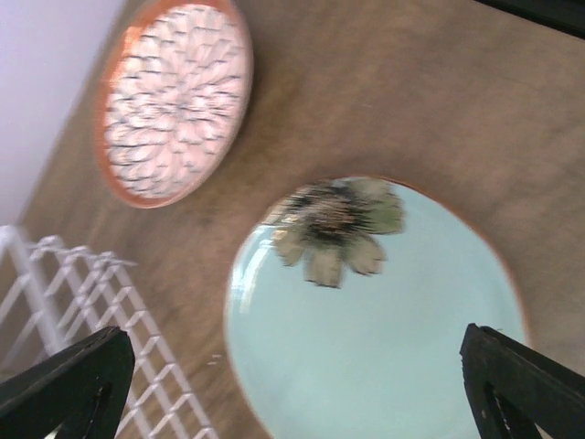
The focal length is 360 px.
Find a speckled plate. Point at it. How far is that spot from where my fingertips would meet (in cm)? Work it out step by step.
Where the fingertips would meet: at (296, 348), depth: about 9.5 cm
Speckled plate: at (358, 285), depth: about 24.4 cm
Ahead = object depth - fingertip depth = 24.4 - 9.5 = 14.9 cm
Right of the fingertips: about 4.5 cm
Down from the fingertips: about 1.1 cm
Straight-line distance = sqrt(ahead^2 + right^2 + down^2) = sqrt(14.9^2 + 4.5^2 + 1.1^2) = 15.6 cm
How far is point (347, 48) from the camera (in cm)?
27.3
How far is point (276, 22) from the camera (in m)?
0.312
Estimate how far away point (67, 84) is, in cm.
49.7
